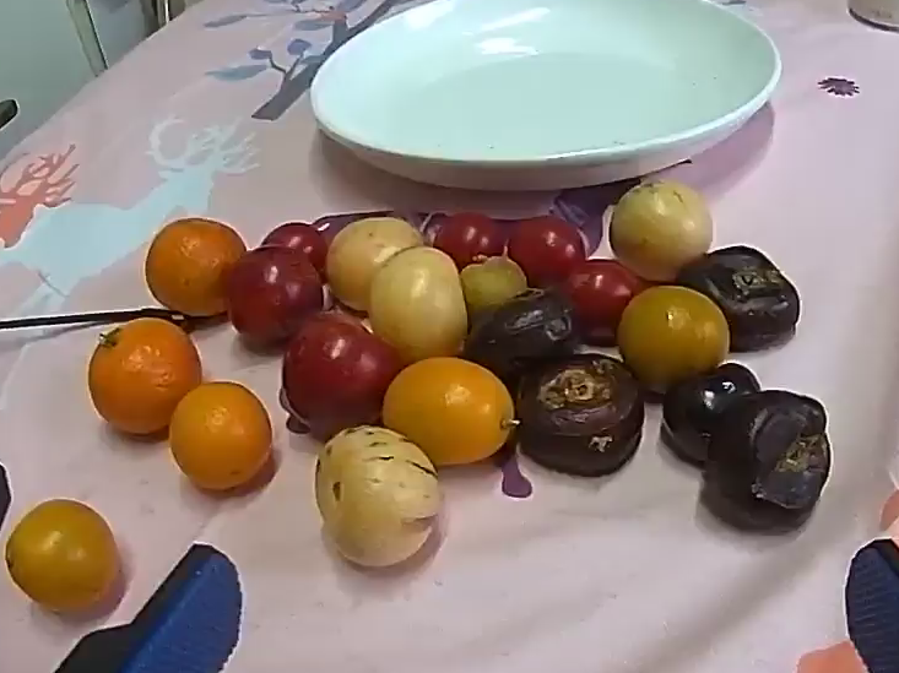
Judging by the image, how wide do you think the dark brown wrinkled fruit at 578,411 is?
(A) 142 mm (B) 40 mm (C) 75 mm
B

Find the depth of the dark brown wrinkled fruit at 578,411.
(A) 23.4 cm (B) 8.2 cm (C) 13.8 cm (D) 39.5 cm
A

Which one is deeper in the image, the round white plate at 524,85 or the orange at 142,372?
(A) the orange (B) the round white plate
B

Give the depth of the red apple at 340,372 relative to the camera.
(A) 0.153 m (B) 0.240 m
B

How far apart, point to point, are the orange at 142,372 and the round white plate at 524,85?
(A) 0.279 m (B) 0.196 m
A

